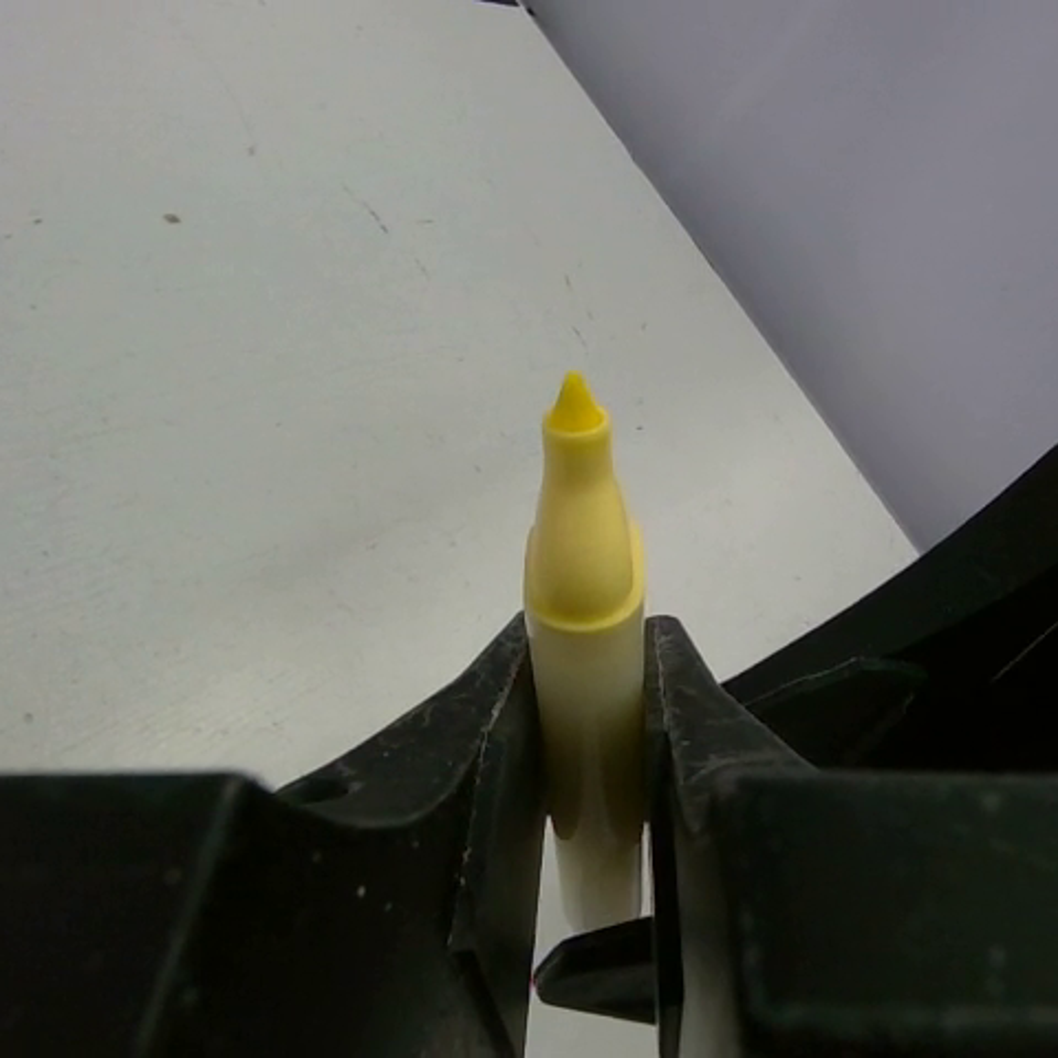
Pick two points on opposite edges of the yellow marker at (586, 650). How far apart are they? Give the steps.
True size: about 1.4 cm
Opposite edges: (530, 651), (642, 650)
Size in pixels = sqrt((642 - 530)^2 + (651 - 650)^2) = 112 px
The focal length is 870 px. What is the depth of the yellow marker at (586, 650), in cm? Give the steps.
Depth = focal length * true size / size in pixels = 870 * 1.4 / 112 = 10.9 cm
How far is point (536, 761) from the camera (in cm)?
8.4
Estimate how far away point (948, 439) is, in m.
0.68
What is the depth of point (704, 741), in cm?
8.9
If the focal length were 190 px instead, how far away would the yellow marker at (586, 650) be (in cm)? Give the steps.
Depth = focal length * true size / size in pixels = 190 * 1.4 / 112 = 2.4 cm
